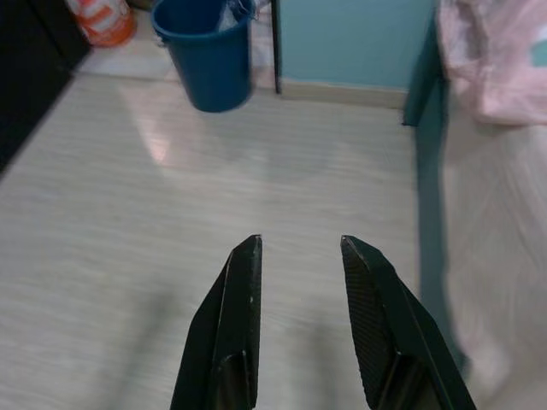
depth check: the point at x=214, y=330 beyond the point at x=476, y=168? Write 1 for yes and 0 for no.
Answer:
0
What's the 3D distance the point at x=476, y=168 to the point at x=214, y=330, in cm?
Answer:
57.9 centimetres
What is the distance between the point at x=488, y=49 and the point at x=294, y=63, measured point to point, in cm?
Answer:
60.3 centimetres
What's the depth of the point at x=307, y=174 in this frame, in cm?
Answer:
93.9 centimetres
